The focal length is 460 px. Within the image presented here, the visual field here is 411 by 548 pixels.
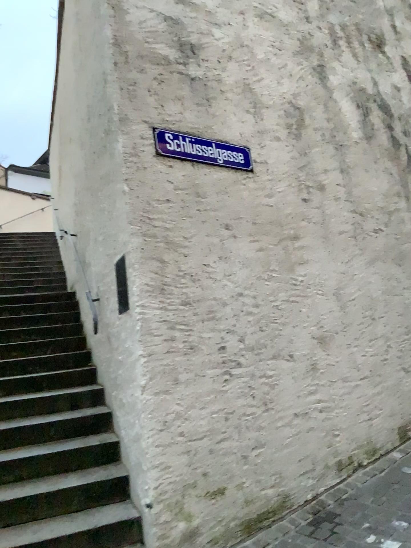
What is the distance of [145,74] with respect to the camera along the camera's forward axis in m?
3.32

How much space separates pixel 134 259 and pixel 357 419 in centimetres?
222

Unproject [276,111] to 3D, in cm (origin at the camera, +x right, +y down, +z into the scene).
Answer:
(64, -140, 407)

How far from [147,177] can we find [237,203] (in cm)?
78

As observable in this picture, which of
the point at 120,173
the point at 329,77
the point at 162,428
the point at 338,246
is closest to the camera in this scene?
the point at 162,428

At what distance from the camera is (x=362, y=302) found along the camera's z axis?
161 inches

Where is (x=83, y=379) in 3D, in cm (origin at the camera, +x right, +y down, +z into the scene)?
(-115, 105, 431)

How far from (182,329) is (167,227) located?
0.69 m

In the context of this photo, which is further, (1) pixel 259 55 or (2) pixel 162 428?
(1) pixel 259 55

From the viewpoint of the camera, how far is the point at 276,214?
12.2 ft

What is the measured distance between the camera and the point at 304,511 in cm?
296

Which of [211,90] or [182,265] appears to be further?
[211,90]

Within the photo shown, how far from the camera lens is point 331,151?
14.4 feet

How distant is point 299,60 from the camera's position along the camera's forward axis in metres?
4.53

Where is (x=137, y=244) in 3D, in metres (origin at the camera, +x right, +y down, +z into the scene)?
(-0.43, -0.15, 2.90)

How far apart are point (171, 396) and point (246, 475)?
2.39 ft

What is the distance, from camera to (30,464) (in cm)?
318

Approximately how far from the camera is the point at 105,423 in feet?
12.1

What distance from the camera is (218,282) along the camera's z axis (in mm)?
3188

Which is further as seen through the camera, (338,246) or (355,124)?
(355,124)

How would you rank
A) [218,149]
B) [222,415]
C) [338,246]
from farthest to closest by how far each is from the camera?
[338,246] > [218,149] > [222,415]

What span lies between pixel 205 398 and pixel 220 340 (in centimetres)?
40

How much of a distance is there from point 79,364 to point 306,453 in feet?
7.81
